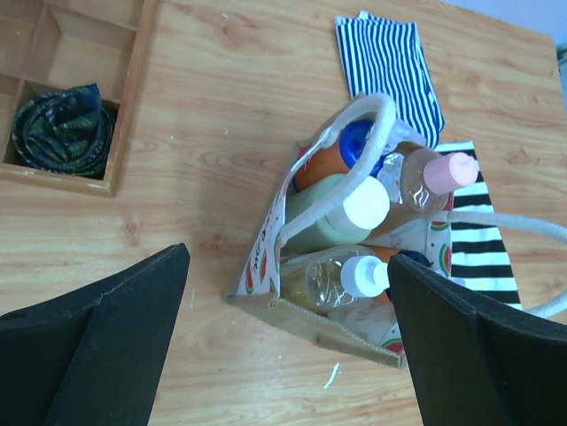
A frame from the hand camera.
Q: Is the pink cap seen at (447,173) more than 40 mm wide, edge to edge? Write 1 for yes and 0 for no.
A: 0
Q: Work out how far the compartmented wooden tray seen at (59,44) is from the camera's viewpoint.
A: 371 mm
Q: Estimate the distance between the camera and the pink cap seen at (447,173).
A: 277 mm
